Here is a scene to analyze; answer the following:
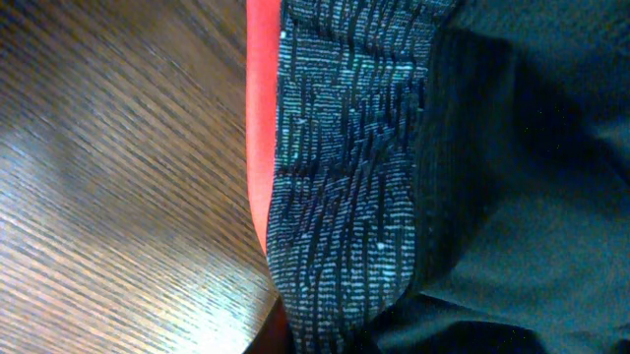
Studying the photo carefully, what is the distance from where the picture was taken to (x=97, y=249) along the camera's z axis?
81mm

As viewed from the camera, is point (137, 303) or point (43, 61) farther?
point (137, 303)

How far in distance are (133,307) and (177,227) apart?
0.027 meters

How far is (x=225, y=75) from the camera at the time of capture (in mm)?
77

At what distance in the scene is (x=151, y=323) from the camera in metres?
0.090

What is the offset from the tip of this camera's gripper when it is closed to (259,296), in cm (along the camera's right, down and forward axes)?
(-1.6, 0.2, 0.1)

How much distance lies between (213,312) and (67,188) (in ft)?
0.166

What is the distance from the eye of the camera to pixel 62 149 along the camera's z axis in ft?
0.240

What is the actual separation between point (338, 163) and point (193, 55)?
42 mm

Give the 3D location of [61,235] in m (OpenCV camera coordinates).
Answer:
(-0.063, 0.014, 0.078)

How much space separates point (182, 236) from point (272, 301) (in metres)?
0.034

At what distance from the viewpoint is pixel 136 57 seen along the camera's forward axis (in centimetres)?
7.1

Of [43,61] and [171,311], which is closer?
[43,61]

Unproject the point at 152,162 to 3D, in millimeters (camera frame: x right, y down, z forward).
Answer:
(-40, -4, 78)

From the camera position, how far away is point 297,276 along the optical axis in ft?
0.228

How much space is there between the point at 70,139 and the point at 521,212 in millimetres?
115

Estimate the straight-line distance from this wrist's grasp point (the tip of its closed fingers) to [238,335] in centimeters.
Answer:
2.8

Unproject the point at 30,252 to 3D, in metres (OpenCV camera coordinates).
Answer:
(-0.070, 0.018, 0.078)

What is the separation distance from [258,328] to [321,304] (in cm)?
4.3

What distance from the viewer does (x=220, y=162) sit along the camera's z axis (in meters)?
0.082

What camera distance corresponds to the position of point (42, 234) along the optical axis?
77 millimetres

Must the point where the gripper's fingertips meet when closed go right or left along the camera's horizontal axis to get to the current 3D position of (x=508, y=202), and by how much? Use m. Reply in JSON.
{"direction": "right", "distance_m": 0.054}

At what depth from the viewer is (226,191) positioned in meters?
0.085
